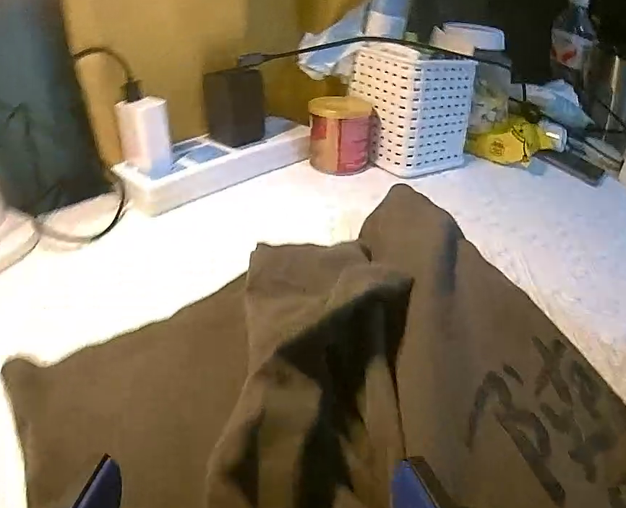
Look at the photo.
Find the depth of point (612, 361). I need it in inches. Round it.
9
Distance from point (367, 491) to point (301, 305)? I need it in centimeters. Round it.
8
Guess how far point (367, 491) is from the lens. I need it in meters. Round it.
0.15
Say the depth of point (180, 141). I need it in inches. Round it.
16
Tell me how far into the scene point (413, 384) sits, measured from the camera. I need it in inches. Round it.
7
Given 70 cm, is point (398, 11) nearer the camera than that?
yes
